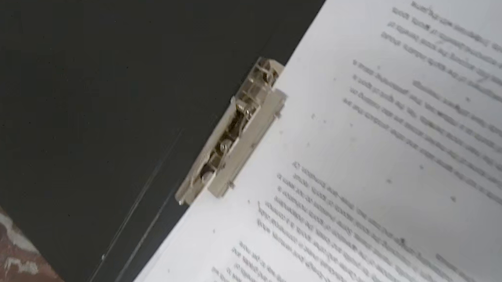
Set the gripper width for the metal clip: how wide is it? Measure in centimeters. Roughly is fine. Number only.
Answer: 3
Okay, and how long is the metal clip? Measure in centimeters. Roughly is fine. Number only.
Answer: 10
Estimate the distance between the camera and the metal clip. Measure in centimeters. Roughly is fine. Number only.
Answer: 20
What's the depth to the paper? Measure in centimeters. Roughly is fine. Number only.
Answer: 16
